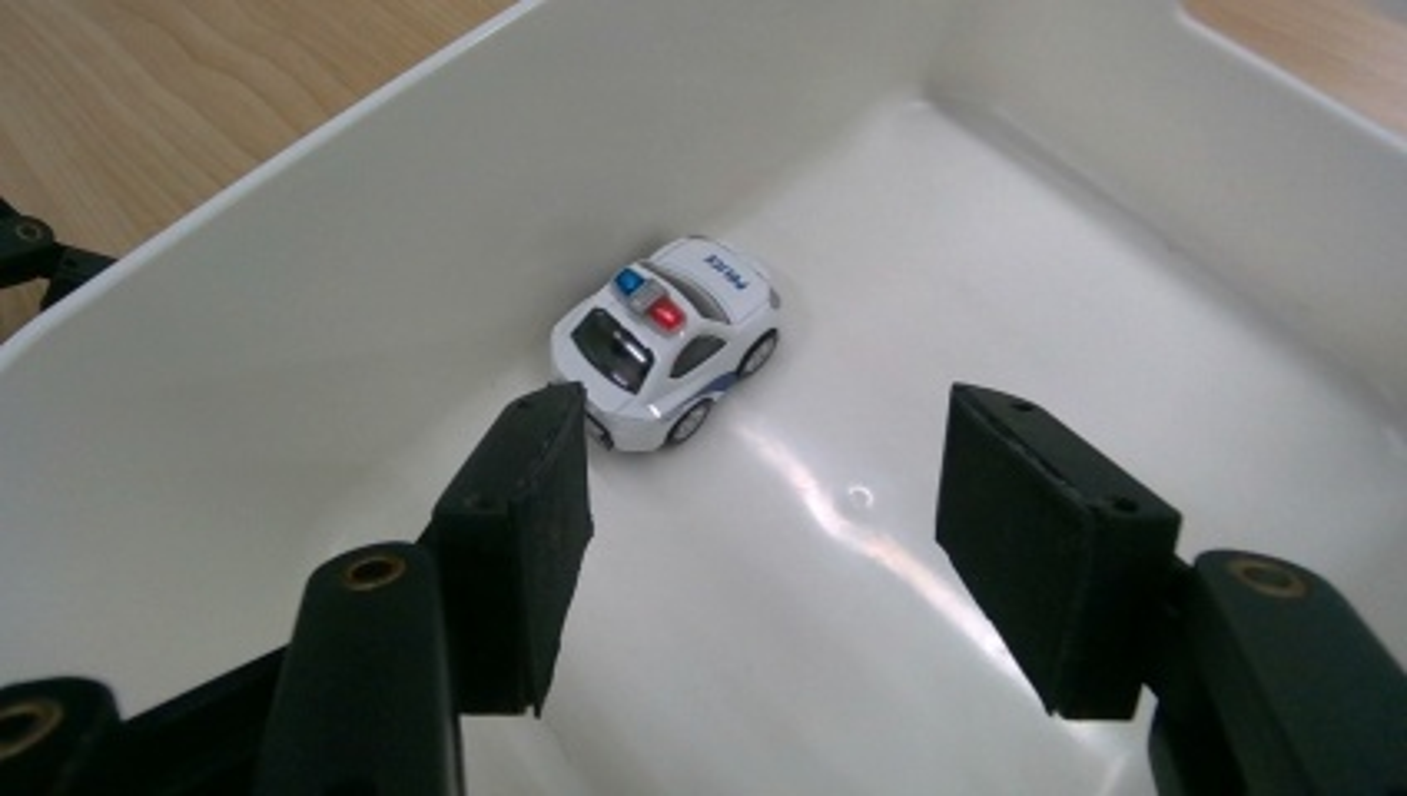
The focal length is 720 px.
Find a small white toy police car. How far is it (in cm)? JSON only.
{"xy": [671, 339], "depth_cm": 17.6}
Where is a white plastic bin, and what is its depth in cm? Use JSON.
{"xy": [333, 283], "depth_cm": 14.8}
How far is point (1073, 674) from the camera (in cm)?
7.4
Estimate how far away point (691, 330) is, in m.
0.18
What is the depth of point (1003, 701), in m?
0.17
